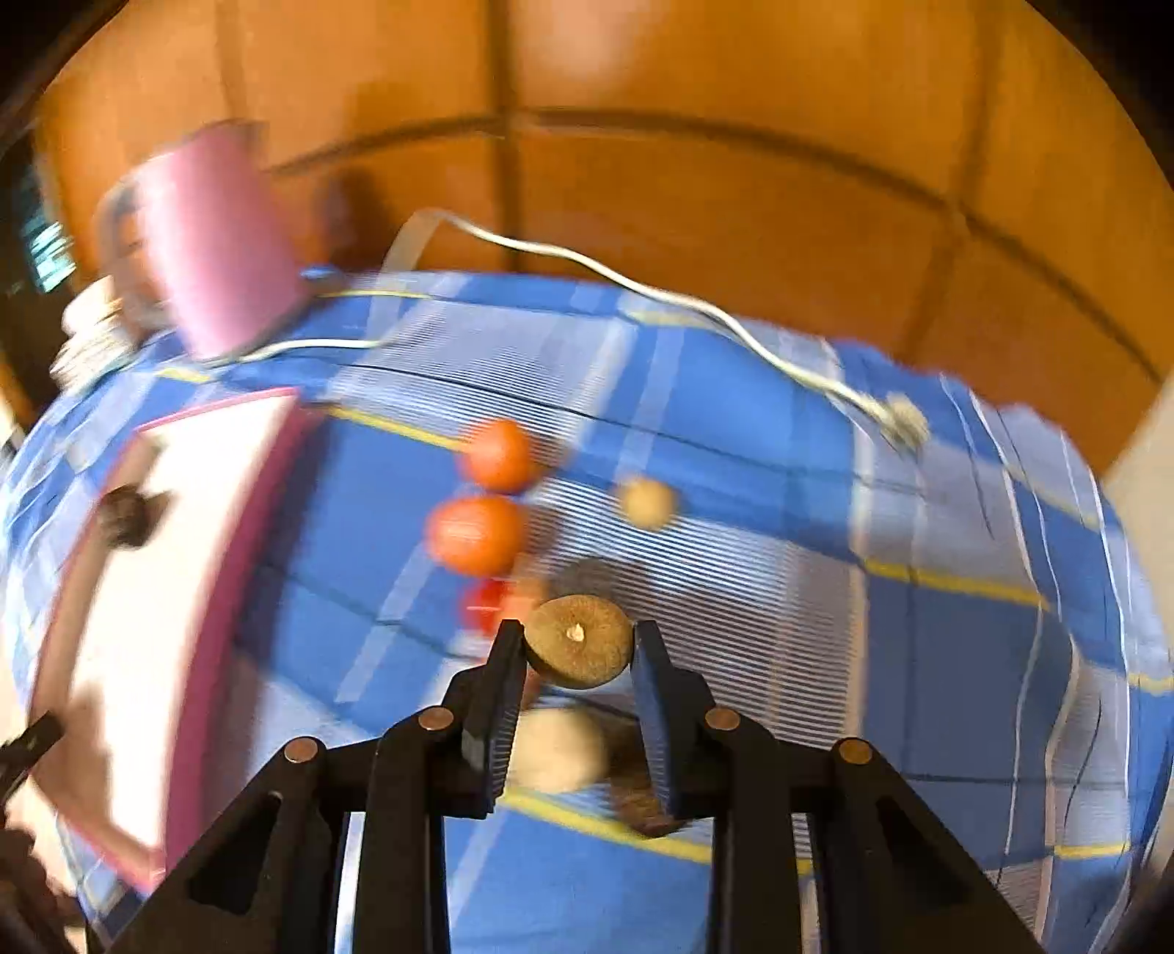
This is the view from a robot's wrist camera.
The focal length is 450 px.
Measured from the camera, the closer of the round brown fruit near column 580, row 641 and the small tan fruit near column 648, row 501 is the round brown fruit.
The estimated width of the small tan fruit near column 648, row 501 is 3.1 centimetres.
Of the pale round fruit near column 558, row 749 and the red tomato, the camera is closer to the pale round fruit.
